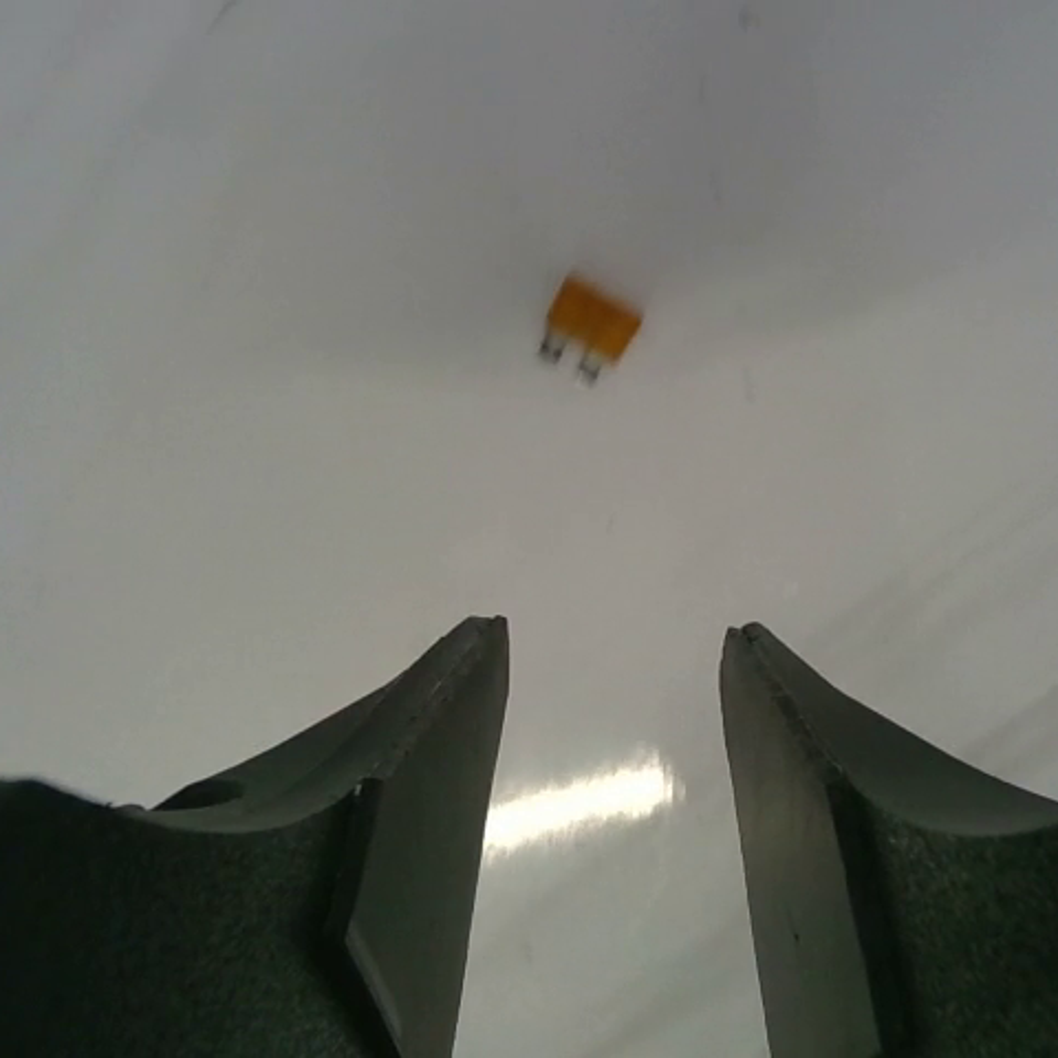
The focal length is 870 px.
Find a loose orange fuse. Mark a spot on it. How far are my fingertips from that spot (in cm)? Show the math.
Where the fingertips would meet: pixel (597, 639), depth ~ 14.9 cm
Loose orange fuse: pixel (591, 325), depth ~ 18.9 cm
Forward = object depth - fingertip depth = 18.9 - 14.9 = 4.0 cm
Right of the fingertips ~ -0.3 cm
Down from the fingertips ~ -6.4 cm
Total distance = sqrt(forward**2 + right**2 + down**2) = sqrt(4.0**2 + (-0.3)**2 + (-6.4)**2) = 7.6 cm
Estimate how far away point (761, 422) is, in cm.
19.8
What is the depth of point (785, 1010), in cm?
9.2
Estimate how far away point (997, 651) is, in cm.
22.1
